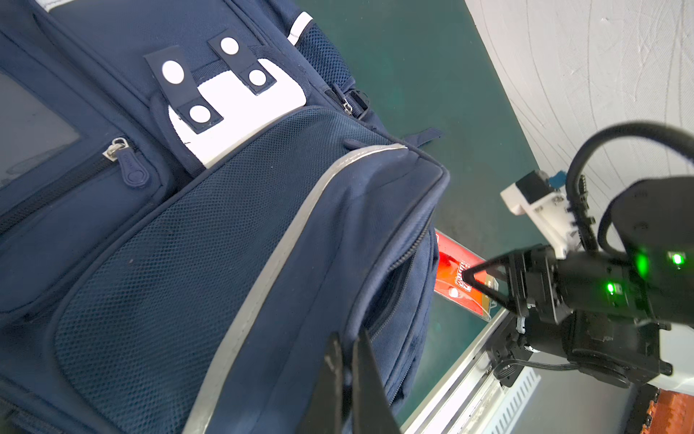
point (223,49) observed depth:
0.203 meters
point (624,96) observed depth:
0.430 meters
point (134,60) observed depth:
0.174 meters
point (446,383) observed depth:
0.338 meters
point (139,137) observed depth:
0.165 meters
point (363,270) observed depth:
0.111 meters
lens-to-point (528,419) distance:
0.396 meters
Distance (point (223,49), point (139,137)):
0.096 meters
